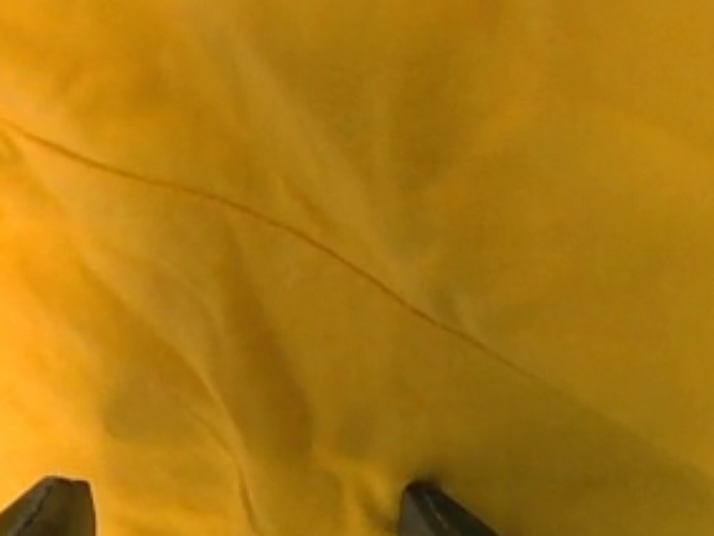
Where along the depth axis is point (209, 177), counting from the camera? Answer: Estimated at 0.142 m.
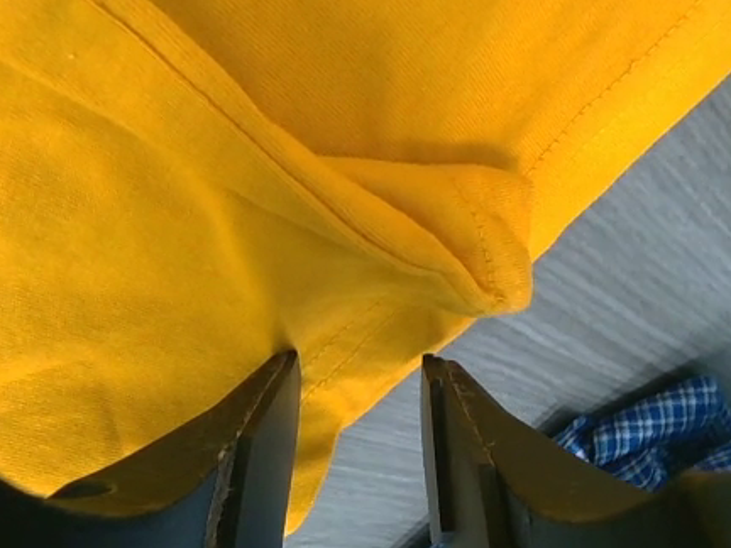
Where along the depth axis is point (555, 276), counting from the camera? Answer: Estimated at 0.166 m.
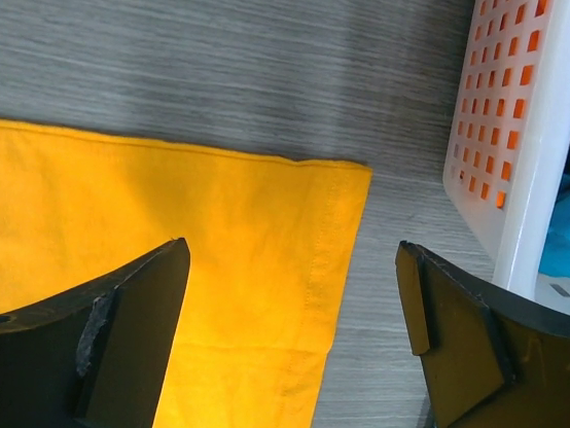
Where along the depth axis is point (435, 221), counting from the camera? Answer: Estimated at 0.224 m.
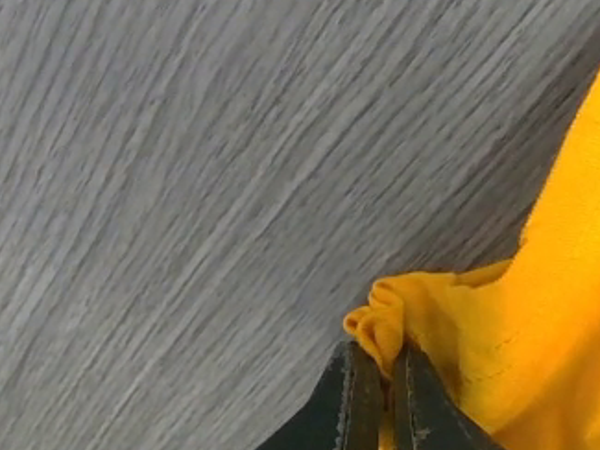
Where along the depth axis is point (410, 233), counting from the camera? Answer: Estimated at 0.141 m.
